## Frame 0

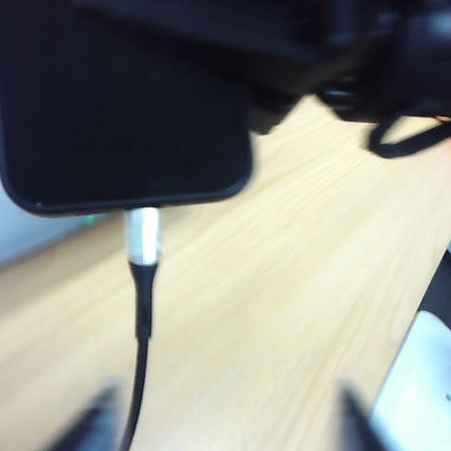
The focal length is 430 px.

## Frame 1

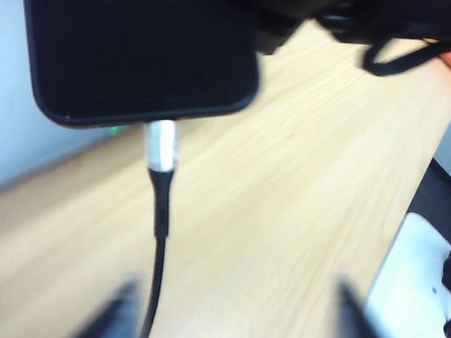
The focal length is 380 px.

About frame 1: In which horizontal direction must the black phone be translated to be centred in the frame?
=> right
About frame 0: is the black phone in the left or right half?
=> left
